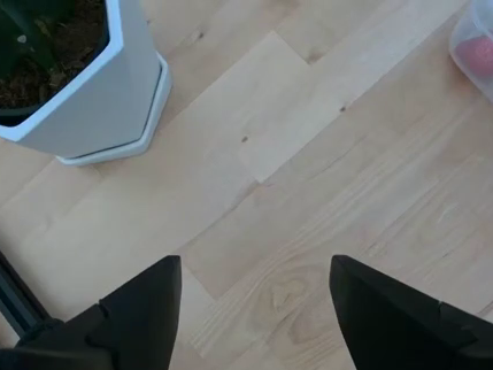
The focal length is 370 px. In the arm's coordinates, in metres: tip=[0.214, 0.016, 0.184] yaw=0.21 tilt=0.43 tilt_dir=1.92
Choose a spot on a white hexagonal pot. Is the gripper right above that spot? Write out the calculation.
White hexagonal pot: pixel (92, 125)
Where the gripper would land: (253, 252)
Error right in the image ≈ -0.102 m
Error up in the image ≈ 0.083 m
Image right, in the arm's axes = (cos(yaw), sin(yaw)) = (cos(0.21), sin(0.21)) = (0.978, 0.208)
Image up, in the arm's axes = (-sin(yaw), cos(yaw)) = (-0.208, 0.978)
Move = error right × image right + error up × image up = -0.102 × (0.978, 0.208) + 0.083 × (-0.208, 0.978) = (-0.117, 0.060) m
Goal = tip + move = (0.214, 0.016) + (-0.117, 0.060) = (0.097, 0.076) m
Distance to move = √((-0.117)² + 0.060²) = 0.131 m
Lined up (within 0.02 m)? 0.131 ≥ 0.02, so no
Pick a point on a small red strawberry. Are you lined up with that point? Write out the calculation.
Small red strawberry: pixel (478, 52)
Where the gripper would land: (253, 252)
Error right in the image ≈ 0.161 m
Error up in the image ≈ 0.142 m
Image right, in the arm's axes = (cos(yaw), sin(yaw)) = (cos(0.21), sin(0.21)) = (0.978, 0.208)
Image up, in the arm's axes = (-sin(yaw), cos(yaw)) = (-0.208, 0.978)
Move = error right × image right + error up × image up = 0.161 × (0.978, 0.208) + 0.142 × (-0.208, 0.978) = (0.128, 0.172) m
Goal = tip + move = (0.214, 0.016) + (0.128, 0.172) = (0.342, 0.188) m
Distance to move = √(0.128² + 0.172²) = 0.214 m
Lined up (within 0.02 m)? 0.214 ≥ 0.02, so no
